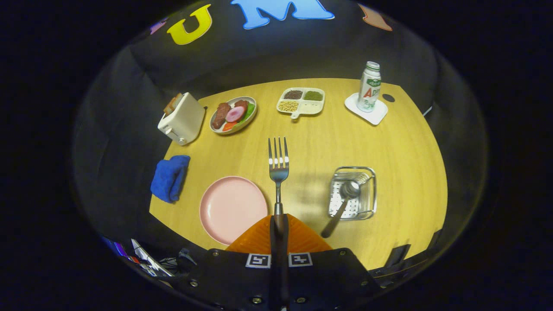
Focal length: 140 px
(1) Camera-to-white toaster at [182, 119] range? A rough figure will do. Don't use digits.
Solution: Sixteen inches.
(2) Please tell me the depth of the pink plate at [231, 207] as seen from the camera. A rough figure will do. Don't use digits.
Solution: Thirteen inches.
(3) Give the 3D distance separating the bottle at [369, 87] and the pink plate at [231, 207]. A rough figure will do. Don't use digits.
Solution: Twenty inches.
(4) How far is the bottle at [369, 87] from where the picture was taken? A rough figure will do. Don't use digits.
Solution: Eleven inches.
